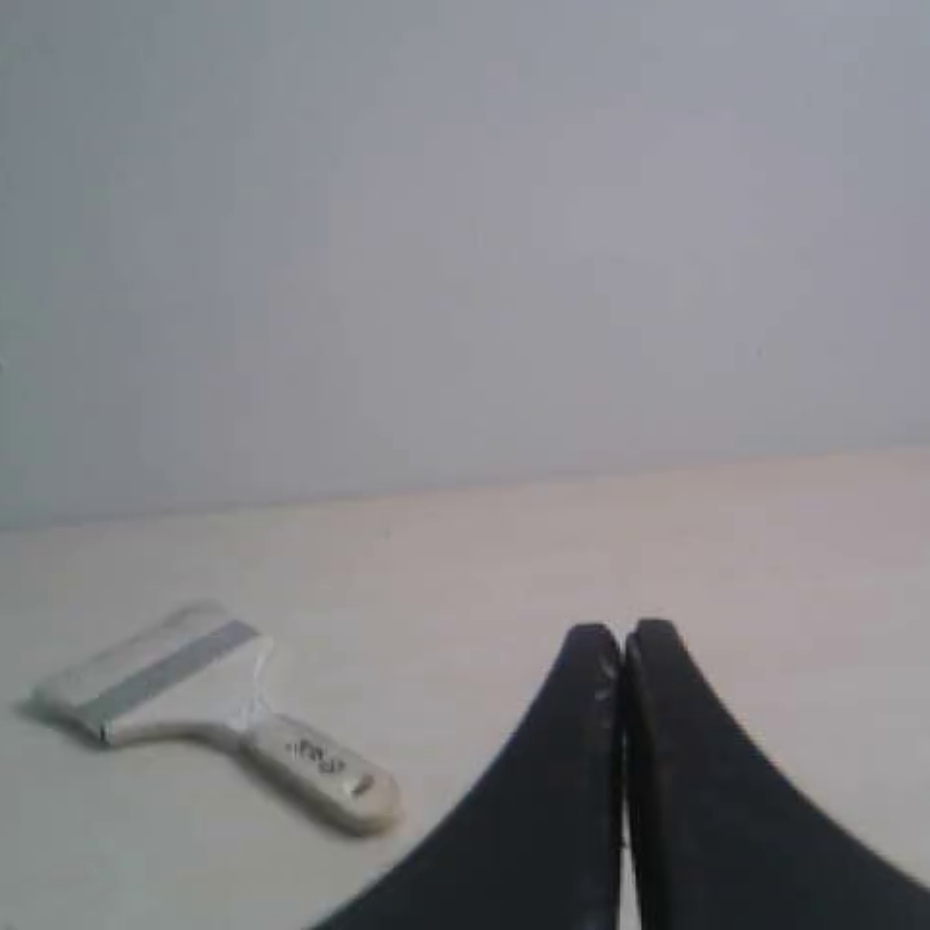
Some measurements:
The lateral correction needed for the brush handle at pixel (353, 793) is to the left.
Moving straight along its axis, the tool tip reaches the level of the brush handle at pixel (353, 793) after 10 inches.
